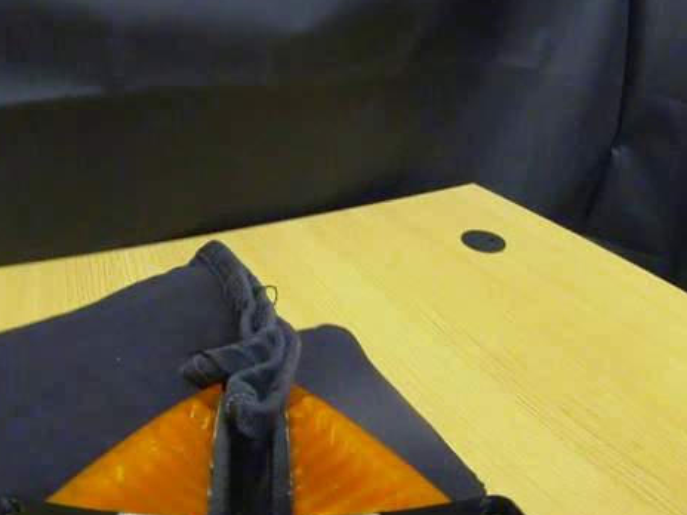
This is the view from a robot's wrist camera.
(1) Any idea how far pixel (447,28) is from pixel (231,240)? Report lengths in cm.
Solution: Approximately 35.5 cm.
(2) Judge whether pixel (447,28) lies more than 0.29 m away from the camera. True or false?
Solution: true
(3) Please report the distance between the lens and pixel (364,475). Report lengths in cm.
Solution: Approximately 10.1 cm.
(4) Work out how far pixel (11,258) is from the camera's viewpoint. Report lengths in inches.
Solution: Its depth is about 13.6 in.
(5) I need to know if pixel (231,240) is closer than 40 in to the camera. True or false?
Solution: true
